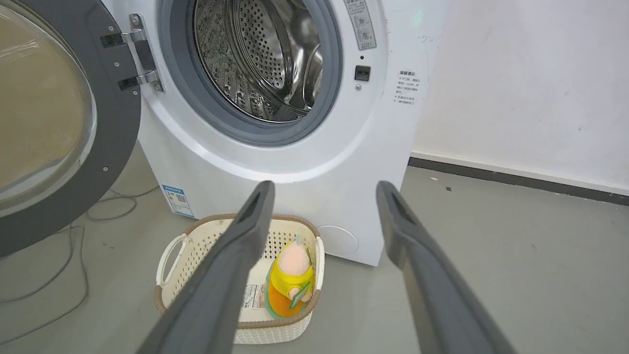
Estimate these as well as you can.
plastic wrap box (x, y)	no plastic wrap box in view
range to the point at (x=563, y=111)	74.0 cm
machine pixel	(x=321, y=160)
pixel of the door	(x=113, y=119)
